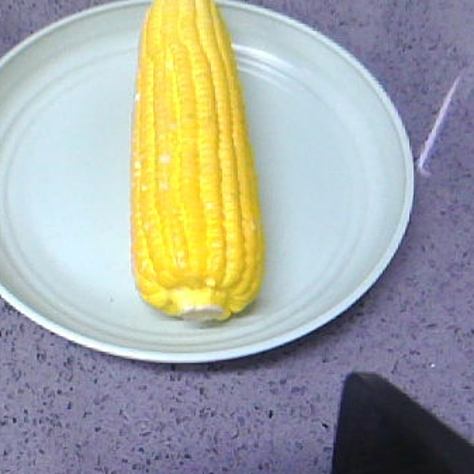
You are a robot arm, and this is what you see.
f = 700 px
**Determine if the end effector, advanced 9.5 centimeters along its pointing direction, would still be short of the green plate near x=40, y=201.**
yep

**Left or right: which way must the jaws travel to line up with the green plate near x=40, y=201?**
My answer: left.

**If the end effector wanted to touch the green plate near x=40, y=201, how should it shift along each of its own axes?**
Move 4.7 centimeters to the left, 2.0 centimeters down and 19.2 centimeters forward.

